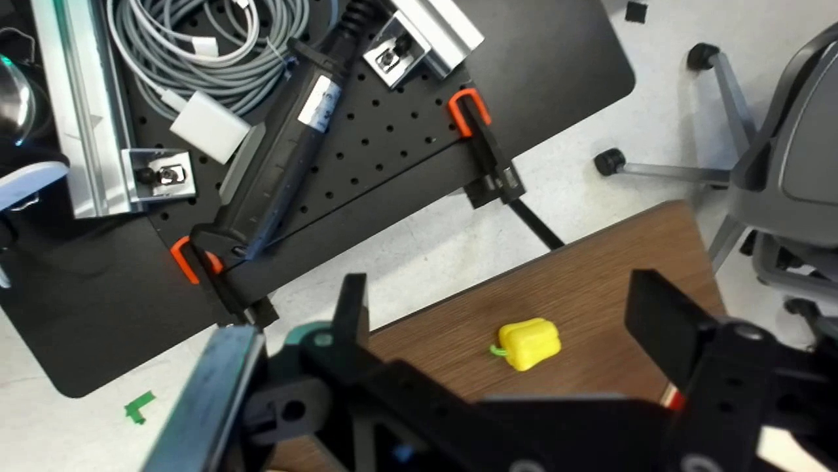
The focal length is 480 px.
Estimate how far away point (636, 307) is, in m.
0.156
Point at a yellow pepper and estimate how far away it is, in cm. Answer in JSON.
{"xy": [529, 342], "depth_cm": 49.4}
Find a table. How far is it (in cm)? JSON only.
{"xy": [602, 282], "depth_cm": 54.6}
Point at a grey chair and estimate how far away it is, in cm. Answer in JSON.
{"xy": [812, 157], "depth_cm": 82.1}
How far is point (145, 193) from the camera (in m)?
0.369
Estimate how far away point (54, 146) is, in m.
0.362
